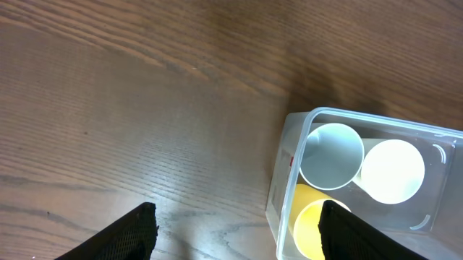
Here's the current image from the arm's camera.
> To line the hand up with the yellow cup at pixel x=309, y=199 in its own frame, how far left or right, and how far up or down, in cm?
The in-plane displacement from the gripper axis to the yellow cup at pixel x=309, y=199 amounts to 9 cm right and 12 cm down.
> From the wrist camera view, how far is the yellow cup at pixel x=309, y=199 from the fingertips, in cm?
Straight-line range from the fingertips to the yellow cup: 21 cm.
